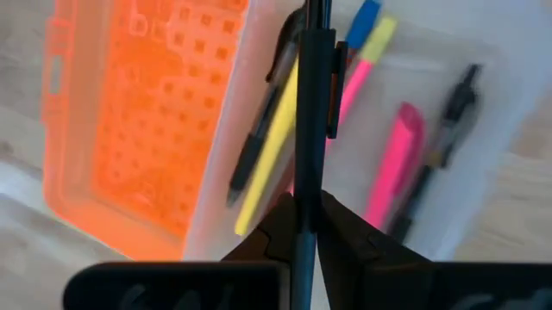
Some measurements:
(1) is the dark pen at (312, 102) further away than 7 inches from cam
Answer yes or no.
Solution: no
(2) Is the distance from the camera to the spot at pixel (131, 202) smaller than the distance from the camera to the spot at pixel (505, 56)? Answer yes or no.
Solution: no
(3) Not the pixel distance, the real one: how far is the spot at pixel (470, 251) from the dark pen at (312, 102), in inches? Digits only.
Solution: 5.7
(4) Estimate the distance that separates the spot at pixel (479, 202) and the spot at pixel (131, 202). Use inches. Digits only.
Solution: 9.7
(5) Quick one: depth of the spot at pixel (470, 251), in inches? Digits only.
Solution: 6.2
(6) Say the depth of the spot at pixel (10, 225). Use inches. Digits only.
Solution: 11.8
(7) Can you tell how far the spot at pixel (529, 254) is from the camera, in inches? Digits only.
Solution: 5.9
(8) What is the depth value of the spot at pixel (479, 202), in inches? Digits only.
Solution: 6.0
